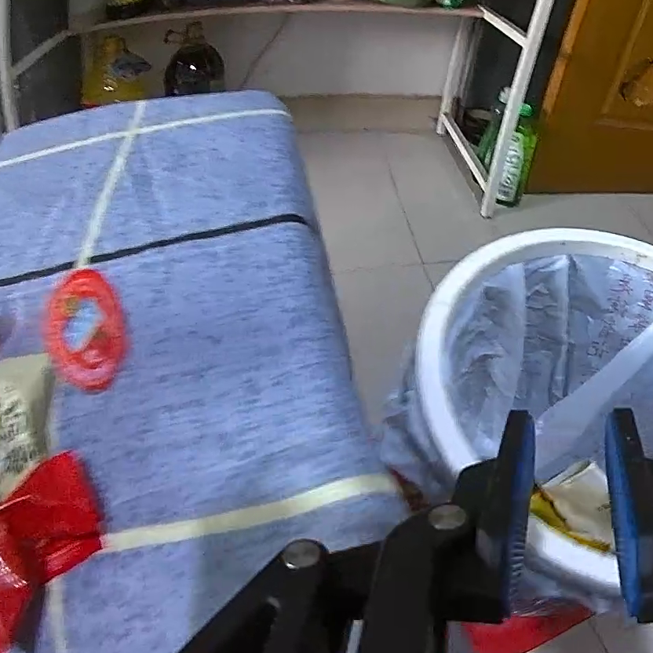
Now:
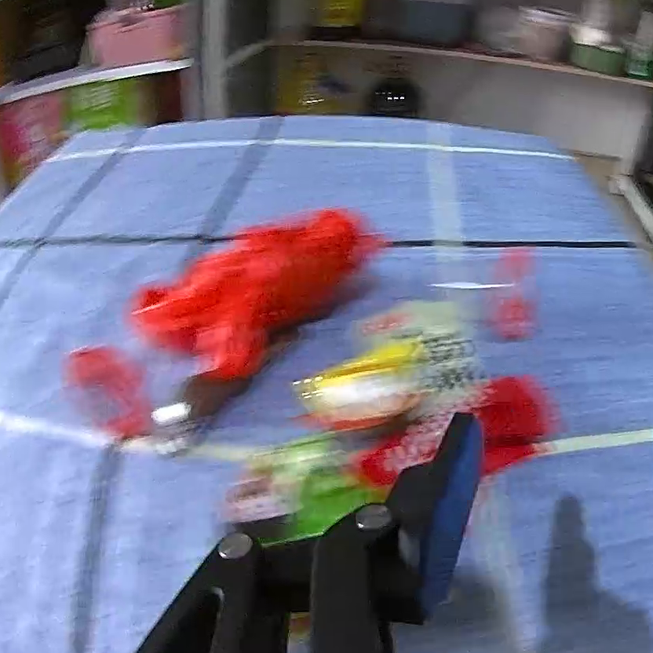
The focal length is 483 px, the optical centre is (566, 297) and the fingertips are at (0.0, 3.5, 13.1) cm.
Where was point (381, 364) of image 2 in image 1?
out of view
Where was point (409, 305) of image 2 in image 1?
[0, 366]
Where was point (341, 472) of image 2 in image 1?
out of view
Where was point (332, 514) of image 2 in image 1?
out of view
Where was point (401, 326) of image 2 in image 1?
out of view
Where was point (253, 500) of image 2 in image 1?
out of view
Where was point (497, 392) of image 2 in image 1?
[37, 480]
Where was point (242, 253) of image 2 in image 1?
out of view
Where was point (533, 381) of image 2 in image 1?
[92, 455]
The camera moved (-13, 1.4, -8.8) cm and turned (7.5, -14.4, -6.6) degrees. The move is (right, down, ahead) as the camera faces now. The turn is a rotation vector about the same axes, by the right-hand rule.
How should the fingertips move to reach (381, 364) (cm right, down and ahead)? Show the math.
Match in image 1: out of view, so can't triangulate
Depth by eye: about 19.3 cm
Right of the camera: about -7.8 cm
Down from the camera: about 2.8 cm
Offset = (right, down, depth) - fingertips = (-7.8, 2.8, 19.3) - (0.0, 3.5, 13.1) = (-7.8, -0.7, 6.2) cm
Between the fingers? no
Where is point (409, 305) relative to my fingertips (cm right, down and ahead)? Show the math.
Match in image 1: (0, 366)
Lens distortion: too large to triangulate
Depth by eye: about 22.9 cm
Right of the camera: about -7.7 cm
Down from the camera: about 0.4 cm
Offset = (right, down, depth) - fingertips = (-7.7, 0.4, 22.9) - (0.0, 3.5, 13.1) = (-7.7, -3.1, 9.8) cm
Between the fingers? no
